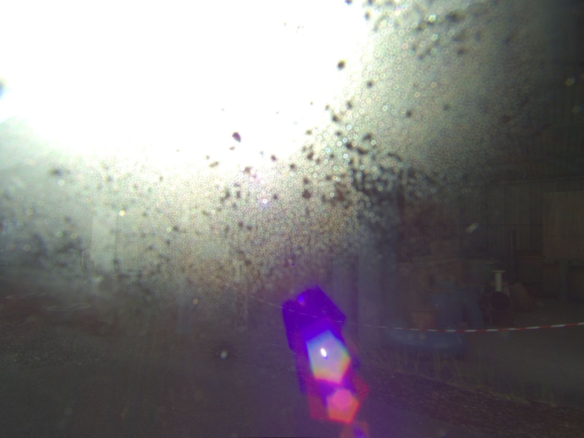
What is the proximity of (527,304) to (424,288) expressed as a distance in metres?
3.66

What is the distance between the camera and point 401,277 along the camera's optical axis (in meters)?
5.68

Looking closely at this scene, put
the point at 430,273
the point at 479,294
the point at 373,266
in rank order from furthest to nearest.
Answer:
the point at 479,294 → the point at 430,273 → the point at 373,266

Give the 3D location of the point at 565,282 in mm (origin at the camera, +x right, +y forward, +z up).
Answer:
(6747, 9113, -1515)

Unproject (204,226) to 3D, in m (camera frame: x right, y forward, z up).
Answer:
(-2.29, 9.33, -0.19)

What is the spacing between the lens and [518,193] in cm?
1599

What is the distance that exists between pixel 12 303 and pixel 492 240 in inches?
690

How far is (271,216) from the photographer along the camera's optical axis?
1123cm

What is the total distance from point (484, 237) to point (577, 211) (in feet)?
23.7

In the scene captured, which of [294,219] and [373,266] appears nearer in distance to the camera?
[373,266]

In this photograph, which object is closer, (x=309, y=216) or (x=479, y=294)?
(x=479, y=294)

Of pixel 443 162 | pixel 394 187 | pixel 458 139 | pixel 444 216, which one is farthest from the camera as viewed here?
pixel 444 216

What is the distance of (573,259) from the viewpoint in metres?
9.59

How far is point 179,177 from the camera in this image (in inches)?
289

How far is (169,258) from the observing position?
23.3 ft

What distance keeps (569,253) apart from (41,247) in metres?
19.8

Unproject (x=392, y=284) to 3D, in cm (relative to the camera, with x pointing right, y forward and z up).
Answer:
(141, 511, -89)

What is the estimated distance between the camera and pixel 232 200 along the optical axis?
9.87 m

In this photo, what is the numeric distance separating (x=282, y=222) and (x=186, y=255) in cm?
482

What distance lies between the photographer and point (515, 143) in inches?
481

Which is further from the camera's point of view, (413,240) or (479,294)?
(413,240)

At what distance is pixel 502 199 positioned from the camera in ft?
53.5

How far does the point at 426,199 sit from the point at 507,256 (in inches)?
184
